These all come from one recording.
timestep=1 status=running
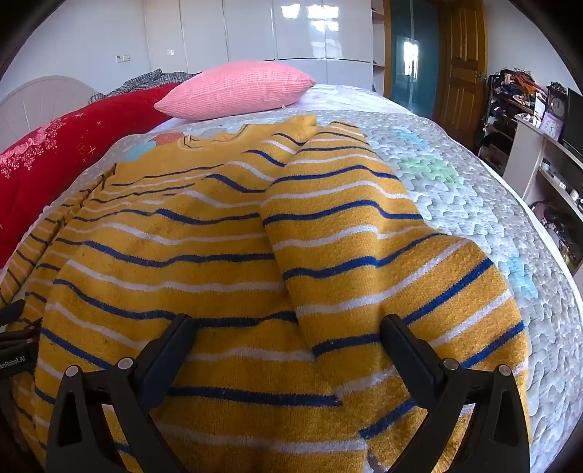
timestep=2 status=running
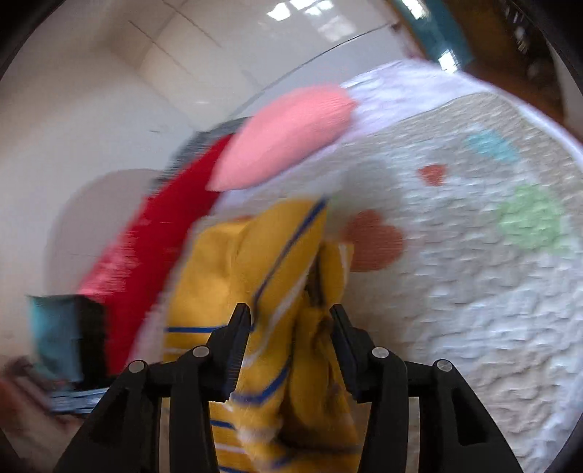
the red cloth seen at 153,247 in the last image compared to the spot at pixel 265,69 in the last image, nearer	red cloth seen at 153,247 in the last image
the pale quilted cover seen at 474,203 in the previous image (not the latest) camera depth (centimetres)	17
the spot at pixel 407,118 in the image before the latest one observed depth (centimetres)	40
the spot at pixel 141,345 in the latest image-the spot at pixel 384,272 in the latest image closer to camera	spot at pixel 384,272 in the latest image
